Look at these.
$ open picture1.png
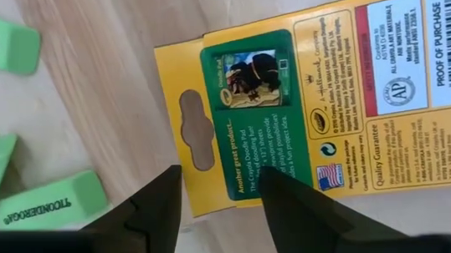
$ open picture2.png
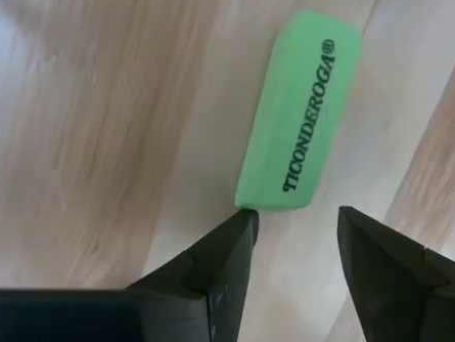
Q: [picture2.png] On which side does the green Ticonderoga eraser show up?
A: Right
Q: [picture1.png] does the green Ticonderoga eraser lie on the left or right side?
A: Left
